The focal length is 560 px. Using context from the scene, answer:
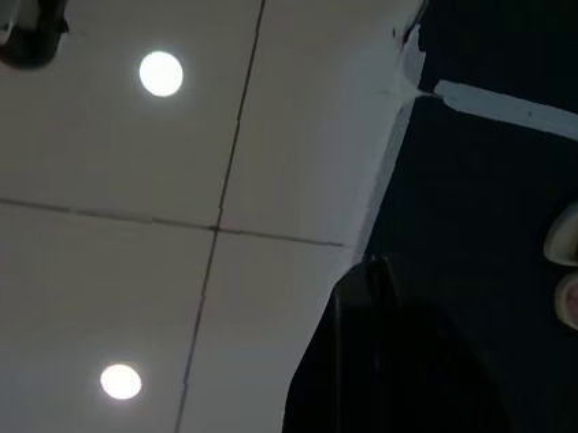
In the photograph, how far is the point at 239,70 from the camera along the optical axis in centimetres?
62.7

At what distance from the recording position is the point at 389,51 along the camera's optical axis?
645 millimetres

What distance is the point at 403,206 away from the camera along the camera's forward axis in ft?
2.26

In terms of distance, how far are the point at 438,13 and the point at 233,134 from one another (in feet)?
0.91

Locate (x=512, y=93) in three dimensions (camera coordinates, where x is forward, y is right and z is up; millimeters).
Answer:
(672, 282, 154)

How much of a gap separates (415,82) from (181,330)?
43.3 centimetres

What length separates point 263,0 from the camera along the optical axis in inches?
23.93

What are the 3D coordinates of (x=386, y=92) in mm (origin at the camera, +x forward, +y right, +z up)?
(659, 119, 151)

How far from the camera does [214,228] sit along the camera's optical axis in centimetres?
69.9

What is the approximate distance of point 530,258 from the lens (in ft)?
2.44

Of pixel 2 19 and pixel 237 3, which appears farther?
pixel 237 3

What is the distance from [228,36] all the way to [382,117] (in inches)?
8.13

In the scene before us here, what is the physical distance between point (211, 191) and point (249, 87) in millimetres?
135

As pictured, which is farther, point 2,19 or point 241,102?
point 241,102

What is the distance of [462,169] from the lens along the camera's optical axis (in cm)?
68.3

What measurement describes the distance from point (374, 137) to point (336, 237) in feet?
0.44

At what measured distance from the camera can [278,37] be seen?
2.026 feet

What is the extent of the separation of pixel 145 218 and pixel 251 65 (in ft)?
0.73

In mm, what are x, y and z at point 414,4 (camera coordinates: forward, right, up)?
(631, 148, 249)

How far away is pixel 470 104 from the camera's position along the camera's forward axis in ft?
2.17
